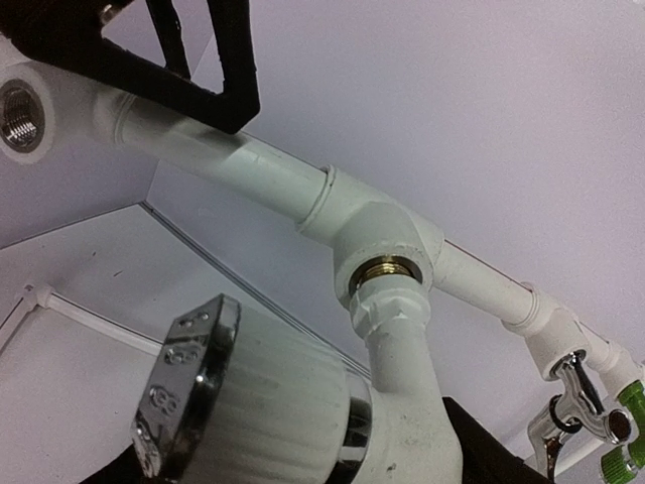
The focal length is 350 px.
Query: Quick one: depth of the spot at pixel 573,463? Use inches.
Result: That's 15.7 inches.
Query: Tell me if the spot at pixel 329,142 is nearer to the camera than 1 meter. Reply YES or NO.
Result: YES
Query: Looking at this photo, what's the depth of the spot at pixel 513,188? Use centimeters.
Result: Looks like 52.2 centimeters.
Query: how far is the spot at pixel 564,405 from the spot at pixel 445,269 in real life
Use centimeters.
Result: Roughly 12.4 centimeters in a straight line.
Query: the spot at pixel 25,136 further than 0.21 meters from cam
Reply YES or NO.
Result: NO
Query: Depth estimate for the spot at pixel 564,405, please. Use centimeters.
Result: That's 15.7 centimeters.
